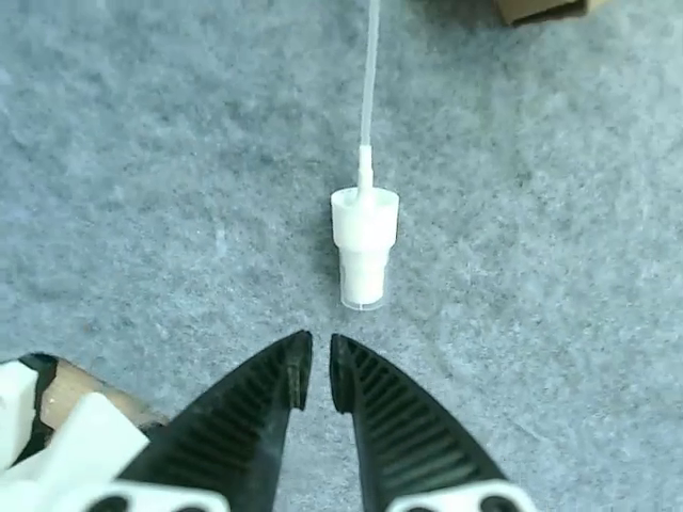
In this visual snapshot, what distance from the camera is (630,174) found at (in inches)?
7.88

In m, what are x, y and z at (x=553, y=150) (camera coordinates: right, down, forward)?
(0.079, -0.042, 0.190)

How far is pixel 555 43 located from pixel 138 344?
189 millimetres

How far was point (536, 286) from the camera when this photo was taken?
0.668ft

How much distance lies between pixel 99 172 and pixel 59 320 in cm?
5.3

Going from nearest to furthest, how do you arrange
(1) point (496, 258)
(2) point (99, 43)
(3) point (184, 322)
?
1. (2) point (99, 43)
2. (3) point (184, 322)
3. (1) point (496, 258)

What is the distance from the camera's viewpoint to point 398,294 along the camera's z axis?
191 mm

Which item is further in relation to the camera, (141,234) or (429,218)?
(429,218)

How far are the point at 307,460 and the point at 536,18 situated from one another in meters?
0.187

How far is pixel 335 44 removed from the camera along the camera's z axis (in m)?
0.163

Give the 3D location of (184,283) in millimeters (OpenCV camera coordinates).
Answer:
(-60, 10, 172)

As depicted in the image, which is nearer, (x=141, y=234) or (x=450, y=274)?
(x=141, y=234)

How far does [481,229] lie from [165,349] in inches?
5.07

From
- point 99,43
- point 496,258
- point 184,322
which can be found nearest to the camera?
point 99,43

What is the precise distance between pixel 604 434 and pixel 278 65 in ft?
0.726

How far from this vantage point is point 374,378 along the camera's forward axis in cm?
11.1

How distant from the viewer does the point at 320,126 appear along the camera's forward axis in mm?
169

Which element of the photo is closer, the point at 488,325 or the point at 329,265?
the point at 329,265

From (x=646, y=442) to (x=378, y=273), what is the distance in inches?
6.92

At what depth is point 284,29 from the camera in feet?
0.521

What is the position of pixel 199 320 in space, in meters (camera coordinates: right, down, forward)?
(-0.057, 0.024, 0.177)

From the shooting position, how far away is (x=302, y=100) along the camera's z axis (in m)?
0.165

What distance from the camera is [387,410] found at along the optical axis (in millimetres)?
100
